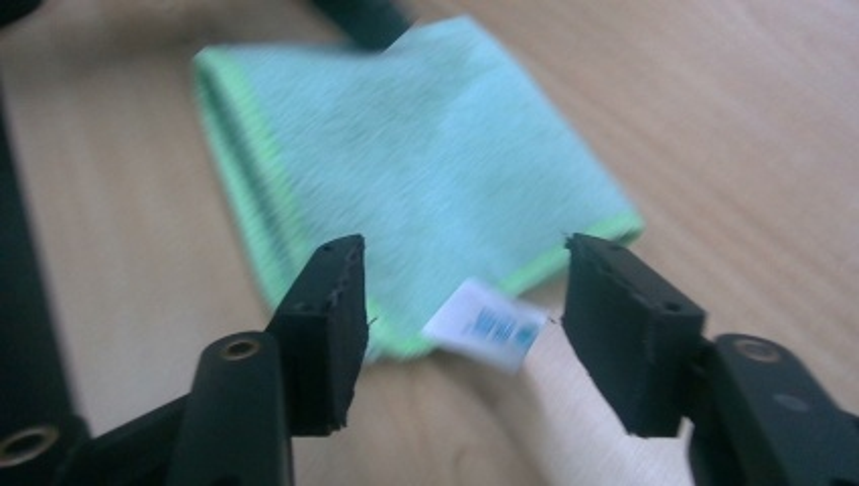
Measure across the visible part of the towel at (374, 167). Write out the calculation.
True span ≈ 12.8 cm
Edge pixels: (243, 240), (531, 82)
Apparent span = √((531 − 243)² + (240 − 82)²) = 328 px
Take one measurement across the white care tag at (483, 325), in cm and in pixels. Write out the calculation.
True span ≈ 2.0 cm
Edge pixels: (470, 355), (499, 292)
Apparent span = √((499 − 470)² + (355 − 292)²) = 69 px
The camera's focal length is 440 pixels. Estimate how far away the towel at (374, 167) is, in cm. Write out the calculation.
Distance from the camera = focal length × true span ÷ apparent span = 440 × 12.8 ÷ 328 = 17.2 cm
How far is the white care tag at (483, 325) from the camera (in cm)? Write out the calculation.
Distance from the camera = focal length × true span ÷ apparent span = 440 × 2.0 ÷ 69 = 12.8 cm
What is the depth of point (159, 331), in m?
0.161
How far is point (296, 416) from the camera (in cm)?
7.2
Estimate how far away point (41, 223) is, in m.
0.191
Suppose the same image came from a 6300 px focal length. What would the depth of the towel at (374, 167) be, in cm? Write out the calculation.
Distance from the camera = focal length × true span ÷ apparent span = 6300 × 12.8 ÷ 328 = 245.9 cm
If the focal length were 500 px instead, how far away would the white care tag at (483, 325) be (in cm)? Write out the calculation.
Distance from the camera = focal length × true span ÷ apparent span = 500 × 2.0 ÷ 69 = 14.5 cm
